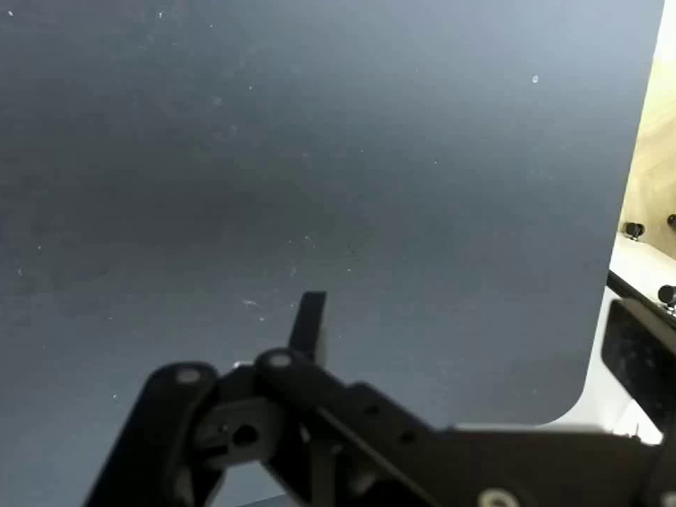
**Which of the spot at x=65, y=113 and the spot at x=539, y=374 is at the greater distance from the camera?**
The spot at x=539, y=374

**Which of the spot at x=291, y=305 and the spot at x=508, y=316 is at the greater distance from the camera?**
The spot at x=508, y=316

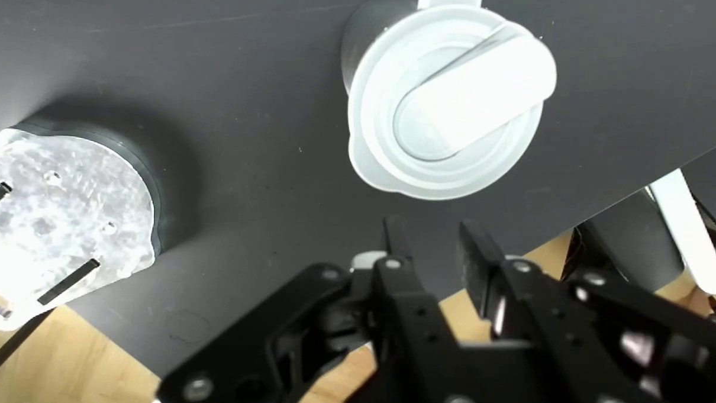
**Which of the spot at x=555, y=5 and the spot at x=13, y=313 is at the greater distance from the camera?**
The spot at x=13, y=313

